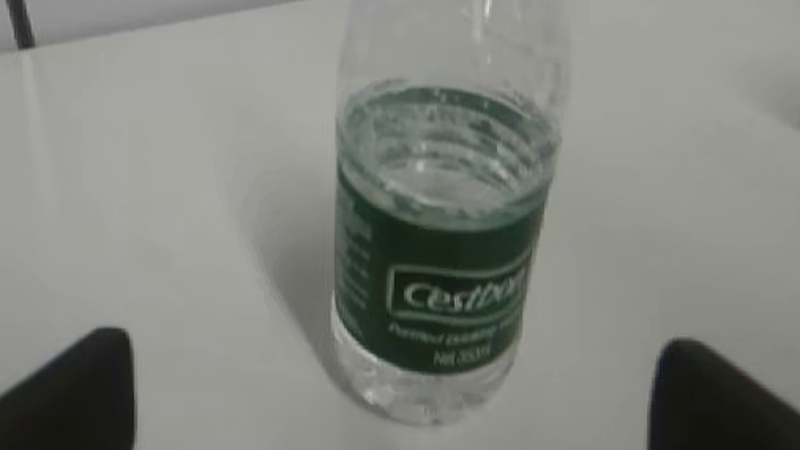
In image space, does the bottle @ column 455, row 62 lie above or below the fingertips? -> above
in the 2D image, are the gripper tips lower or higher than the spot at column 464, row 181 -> lower
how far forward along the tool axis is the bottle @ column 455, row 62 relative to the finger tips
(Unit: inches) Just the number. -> 3.0
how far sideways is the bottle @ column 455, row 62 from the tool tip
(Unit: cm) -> right: 1.3
